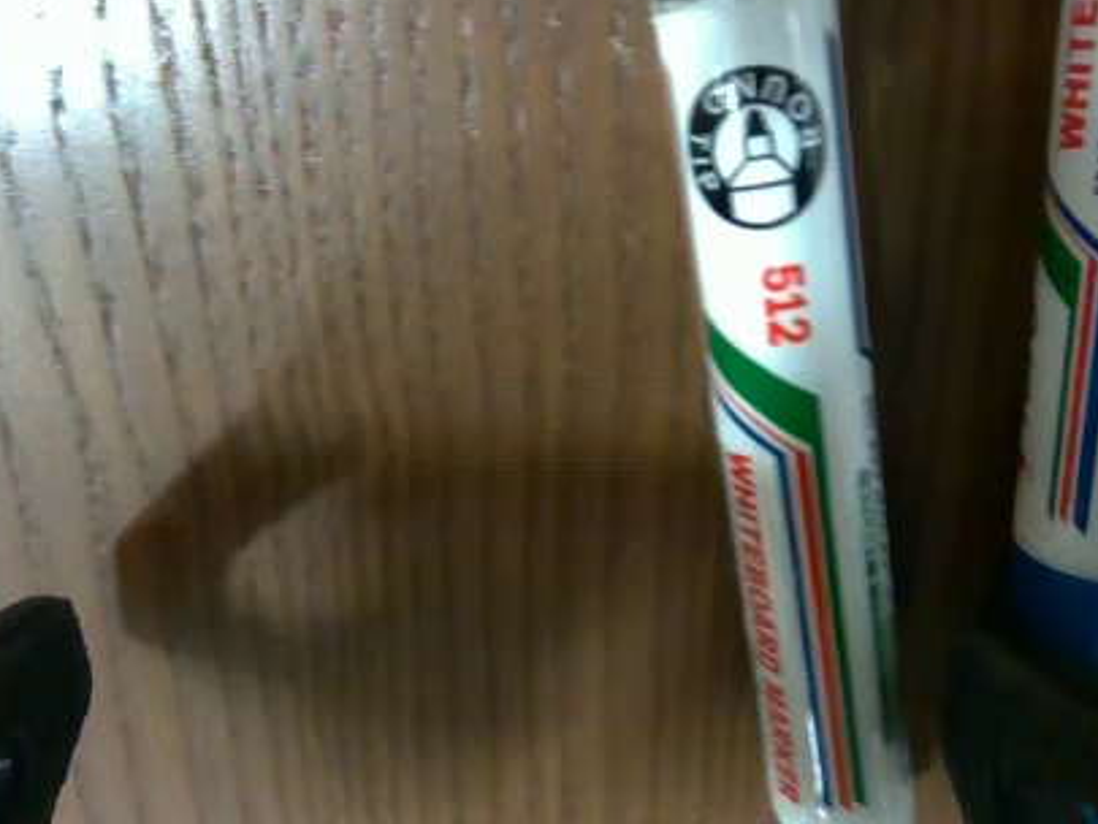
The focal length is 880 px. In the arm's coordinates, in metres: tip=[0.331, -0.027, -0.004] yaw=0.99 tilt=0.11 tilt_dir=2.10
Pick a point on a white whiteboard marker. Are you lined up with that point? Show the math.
White whiteboard marker: pixel (782, 391)
Going straight down, the gripper lands at: (491, 597)
Error right in the picture ≈ 0.025 m
Error up in the picture ≈ 0.033 m
Picture right, in the arm's axes = (cos(yaw), sin(yaw)) = (cos(0.99), sin(0.99)) = (0.549, 0.836)
Picture up, in the arm's axes = (-sin(yaw), cos(yaw)) = (-0.836, 0.549)
Move = error right × picture right + error up × picture up = 0.025 × (0.549, 0.836) + 0.033 × (-0.836, 0.549) = (-0.014, 0.039) m
New position = tip + move = (0.331, -0.027) + (-0.014, 0.039) = (0.317, 0.012) m
Distance to move = √((-0.014)² + 0.039²) = 0.041 m
Lined up (within 0.02 m)? 0.041 ≥ 0.02, so no
